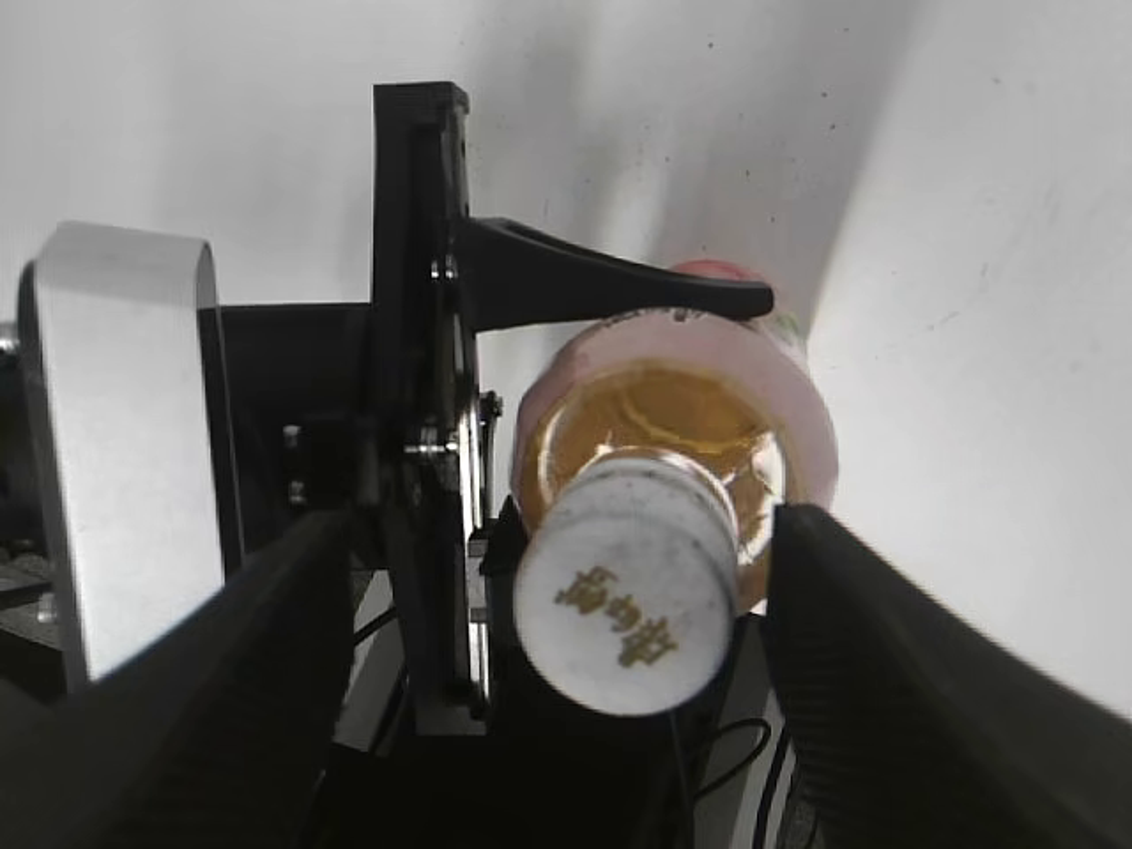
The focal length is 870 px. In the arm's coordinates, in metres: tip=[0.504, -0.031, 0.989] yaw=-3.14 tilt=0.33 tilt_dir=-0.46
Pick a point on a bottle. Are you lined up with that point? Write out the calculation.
Bottle: pixel (665, 432)
Going straight down, the gripper lands at: (561, 574)
Gap right in the picture ≈ 0.010 m
Gap up in the picture ≈ 0.012 m
Picture right, in the arm's axes = (cos(yaw), sin(yaw)) = (cos(-3.14), sin(-3.14)) = (-1.000, -0.002)
Picture up, in the arm's axes = (-sin(yaw), cos(yaw)) = (0.002, -1.000)
Move = gap right × picture right + gap up × picture up = 0.010 × (-1.000, -0.002) + 0.012 × (0.002, -1.000) = (-0.010, -0.012) m
Goal = tip + move = (0.504, -0.031) + (-0.010, -0.012) = (0.494, -0.043) m
Distance to move = √((-0.010)² + (-0.012)²) = 0.016 m
Lined up (within 0.02 m)? 0.016 < 0.02, so yes
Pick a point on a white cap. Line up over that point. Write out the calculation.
White cap: pixel (627, 593)
Going straight down, the gripper lands at: (561, 574)
Gap right in the picture ≈ 0.012 m
Gap up in the picture ≈ 0.005 m (as if seen from straight overhead; perspective puts the point's pixel below the landing spot)
Picture right, in the arm's axes = (cos(yaw), sin(yaw)) = (cos(-3.14), sin(-3.14)) = (-1.000, -0.002)
Picture up, in the arm's axes = (-sin(yaw), cos(yaw)) = (0.002, -1.000)
Move = gap right × picture right + gap up × picture up = 0.012 × (-1.000, -0.002) + 0.005 × (0.002, -1.000) = (-0.012, -0.005) m
Goal = tip + move = (0.504, -0.031) + (-0.012, -0.005) = (0.492, -0.036) m
Distance to move = √((-0.012)² + (-0.005)²) = 0.013 m
Already lined up (within 0.02 m)? 0.013 < 0.02, so yes
